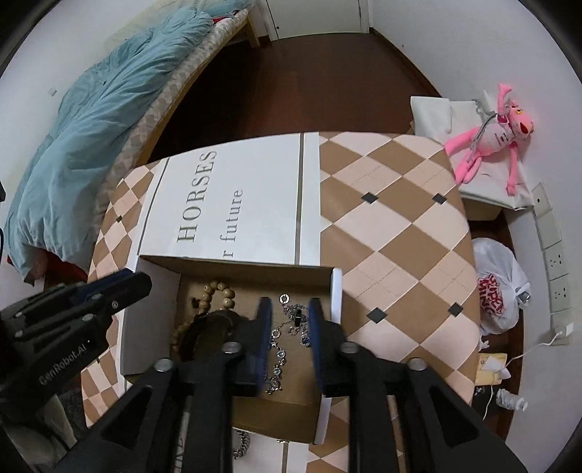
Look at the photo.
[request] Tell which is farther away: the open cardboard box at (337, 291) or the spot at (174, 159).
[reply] The spot at (174, 159).
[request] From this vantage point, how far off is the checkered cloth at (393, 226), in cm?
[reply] 20.8 cm.
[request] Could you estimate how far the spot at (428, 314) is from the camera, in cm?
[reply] 17.3 cm.
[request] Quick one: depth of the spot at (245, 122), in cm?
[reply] 97.3 cm.
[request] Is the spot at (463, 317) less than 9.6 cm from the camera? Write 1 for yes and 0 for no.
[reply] 0
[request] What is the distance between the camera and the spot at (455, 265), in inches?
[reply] 7.1 in.
